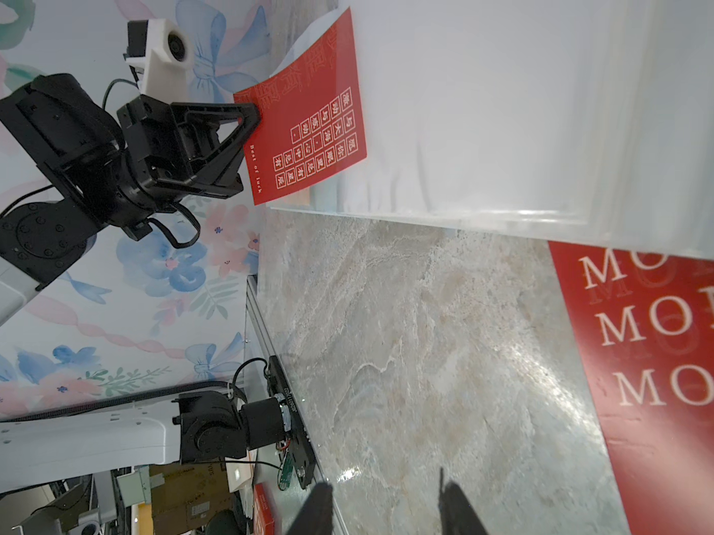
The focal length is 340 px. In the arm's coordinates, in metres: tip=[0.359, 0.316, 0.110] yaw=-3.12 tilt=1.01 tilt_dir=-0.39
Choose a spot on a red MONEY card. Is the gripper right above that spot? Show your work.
Red MONEY card: at (307, 141)
Spot straight below the gripper: (578, 414)
Offset right in the image: about -0.210 m
Offset up in the image: about 0.153 m
Image right, in the arm's axes = (cos(yaw), sin(yaw)) = (cos(-3.12), sin(-3.12)) = (-1.000, -0.022)
Image up, in the arm's axes = (-sin(yaw), cos(yaw)) = (0.022, -1.000)
Move = offset right * image right + offset up * image up = -0.210 * (-1.000, -0.022) + 0.153 * (0.022, -1.000) = (0.213, -0.148) m
Goal = tip + move = (0.359, 0.316) + (0.213, -0.148) = (0.572, 0.168) m
Length of the move = sqrt(0.213^2 + (-0.148)^2) = 0.259 m
Lined up (within 0.02 m)? 0.259 >= 0.02, so no
